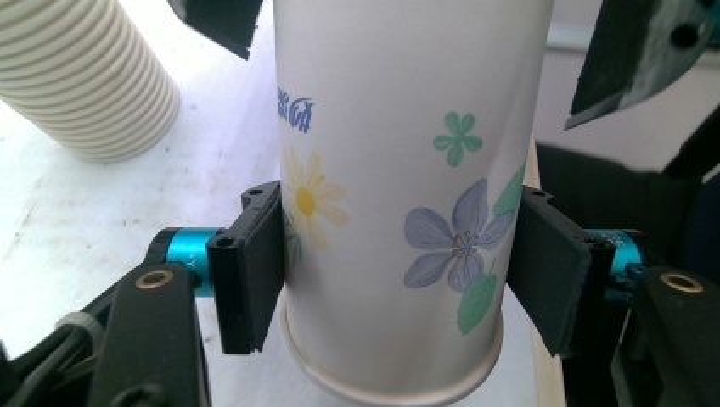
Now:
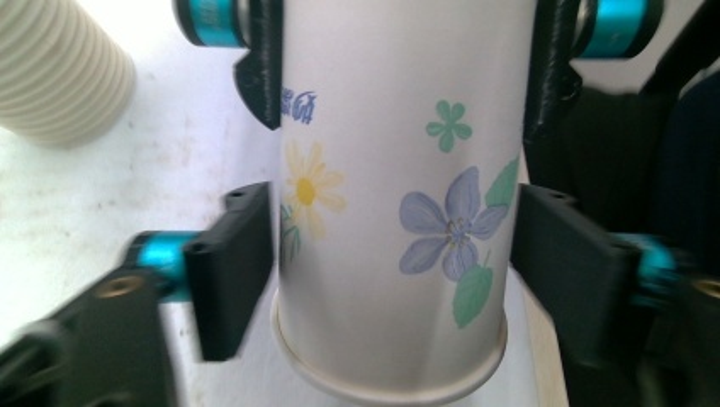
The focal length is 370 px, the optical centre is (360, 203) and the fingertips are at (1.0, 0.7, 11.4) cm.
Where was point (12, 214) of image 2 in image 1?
[42, 220]
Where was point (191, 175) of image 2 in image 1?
[216, 203]
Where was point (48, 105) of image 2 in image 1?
[98, 123]
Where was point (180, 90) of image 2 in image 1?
[219, 123]
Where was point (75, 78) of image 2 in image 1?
[127, 102]
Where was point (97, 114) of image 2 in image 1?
[139, 136]
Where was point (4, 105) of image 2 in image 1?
[59, 120]
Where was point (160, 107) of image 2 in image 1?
[197, 136]
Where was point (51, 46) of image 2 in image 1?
[113, 71]
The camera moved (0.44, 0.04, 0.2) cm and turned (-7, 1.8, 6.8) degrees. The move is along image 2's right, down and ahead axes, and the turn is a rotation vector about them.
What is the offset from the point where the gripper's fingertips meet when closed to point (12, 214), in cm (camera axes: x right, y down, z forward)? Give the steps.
Same point in image 1: (42, 220)
Lens distortion: small
With the camera's turn undone = (42, 220) rotated by (7, -1.8, -6.8) degrees = (24, 214)
Shift in x = 24 - 12 = 12 px
Pixels from centre = 24 - 360 = -336 px
Depth = (focal length * move right - pixels from centre * move ahead) / shift = (370 * 0.44 - (-336) * 0.2) / 12 = (162.8 - (-67.2)) / 12 = 230 / 12 = 19.2 cm
Right of the camera = (x - centre x) * depth / focal length = (12 - 360) * 19.2 / 370 = -18.1 cm
Down from the camera = (y - centre y) * depth / focal length = (214 - 203) * 19.2 / 370 = 0.6 cm
From the fingertips = (right, down, depth) - fingertips = (-18.1, 0.6, 19.2) - (1.0, 0.7, 11.4) = (-19.1, -0.1, 7.8) cm
Between the fingers? no
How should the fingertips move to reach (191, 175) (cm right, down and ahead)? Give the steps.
Same point in image 1: (216, 203)
Lens distortion: small
With the camera's turn undone = (216, 203) rotated by (7, -1.8, -6.8) degrees = (200, 176)
Shift in x = 200 - 191 = 9 px, too small to triangulate
Depth ≈ 19.2 cm
Right of the camera = (x - centre x) * depth / focal length = (191 - 360) * 19.2 / 370 = -8.8 cm
Down from the camera = (y - centre y) * depth / focal length = (175 - 203) * 19.2 / 370 = -1.5 cm
From the fingertips = (right, down, depth) - fingertips = (-8.8, -1.5, 19.2) - (1.0, 0.7, 11.4) = (-9.8, -2.2, 7.8) cm
Between the fingers? no
